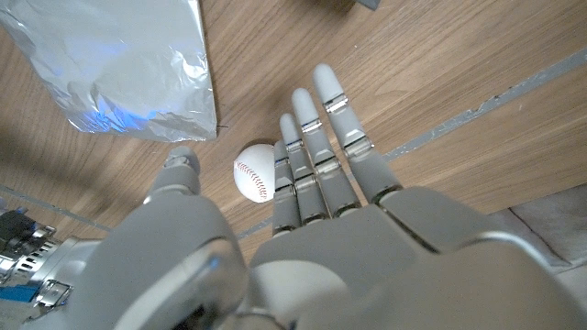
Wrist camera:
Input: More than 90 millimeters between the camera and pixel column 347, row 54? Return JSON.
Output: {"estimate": true}
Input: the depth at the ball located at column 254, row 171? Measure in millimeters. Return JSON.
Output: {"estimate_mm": 240}
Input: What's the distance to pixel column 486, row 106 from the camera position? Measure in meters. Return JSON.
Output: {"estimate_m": 0.254}
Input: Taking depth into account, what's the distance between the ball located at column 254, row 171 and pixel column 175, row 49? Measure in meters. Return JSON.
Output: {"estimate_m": 0.139}
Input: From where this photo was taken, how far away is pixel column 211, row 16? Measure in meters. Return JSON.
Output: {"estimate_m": 0.194}
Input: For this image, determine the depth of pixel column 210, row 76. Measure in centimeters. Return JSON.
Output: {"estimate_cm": 22.0}
